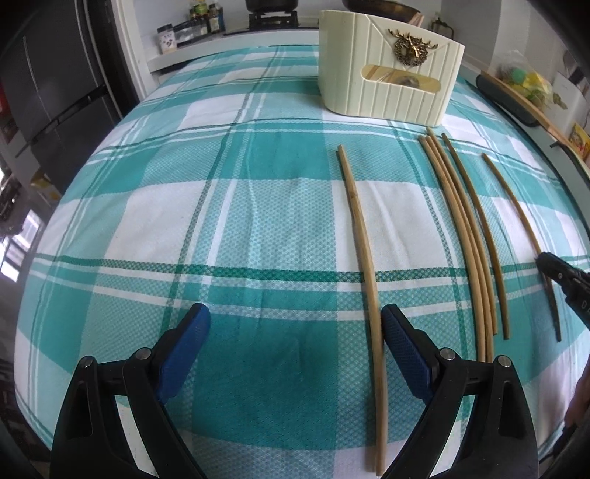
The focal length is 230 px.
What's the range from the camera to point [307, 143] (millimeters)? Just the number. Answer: 191
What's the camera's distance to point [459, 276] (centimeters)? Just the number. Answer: 12.0
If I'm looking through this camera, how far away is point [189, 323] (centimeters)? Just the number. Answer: 9.1
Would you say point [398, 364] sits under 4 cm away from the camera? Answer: Nope
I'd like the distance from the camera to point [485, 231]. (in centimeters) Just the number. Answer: 13.6
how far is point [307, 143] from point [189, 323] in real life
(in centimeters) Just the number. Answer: 17.2
